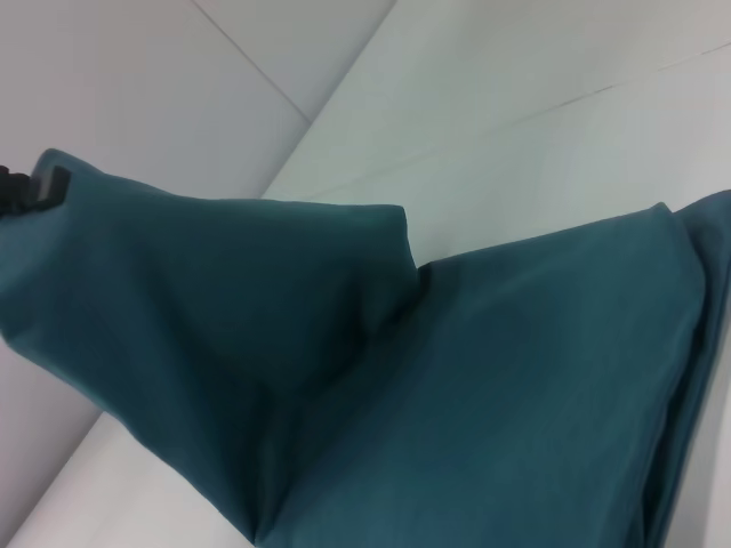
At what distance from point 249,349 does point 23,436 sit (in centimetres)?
55.9

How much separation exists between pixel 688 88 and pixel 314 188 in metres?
0.495

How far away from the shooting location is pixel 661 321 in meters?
0.317

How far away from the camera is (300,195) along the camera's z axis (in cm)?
87.6

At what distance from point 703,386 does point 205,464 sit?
0.252 metres

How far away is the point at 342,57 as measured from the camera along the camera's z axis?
3.720 ft

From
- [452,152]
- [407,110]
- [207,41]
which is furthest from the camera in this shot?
[207,41]

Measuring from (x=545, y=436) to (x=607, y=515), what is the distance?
52 mm

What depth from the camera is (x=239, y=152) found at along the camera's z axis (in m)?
1.016

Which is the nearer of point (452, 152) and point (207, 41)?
point (452, 152)

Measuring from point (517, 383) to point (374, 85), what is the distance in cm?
69.8

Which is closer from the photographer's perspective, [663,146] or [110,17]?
[663,146]

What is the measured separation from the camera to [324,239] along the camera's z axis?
0.425m

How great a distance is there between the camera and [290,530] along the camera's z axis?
39.5cm

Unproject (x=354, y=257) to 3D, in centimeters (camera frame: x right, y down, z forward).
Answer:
(-1.1, -1.2, 43.7)

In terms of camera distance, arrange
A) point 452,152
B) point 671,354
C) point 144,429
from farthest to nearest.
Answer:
point 452,152 > point 144,429 > point 671,354

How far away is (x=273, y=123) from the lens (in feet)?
3.453

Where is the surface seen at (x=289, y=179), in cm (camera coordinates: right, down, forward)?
(-11.5, -13.5, 96.0)

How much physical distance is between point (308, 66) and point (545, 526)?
3.064ft

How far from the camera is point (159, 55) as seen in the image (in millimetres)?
958

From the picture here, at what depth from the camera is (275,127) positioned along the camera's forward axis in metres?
1.053

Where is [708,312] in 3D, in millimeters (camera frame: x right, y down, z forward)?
(147, 16, 306)
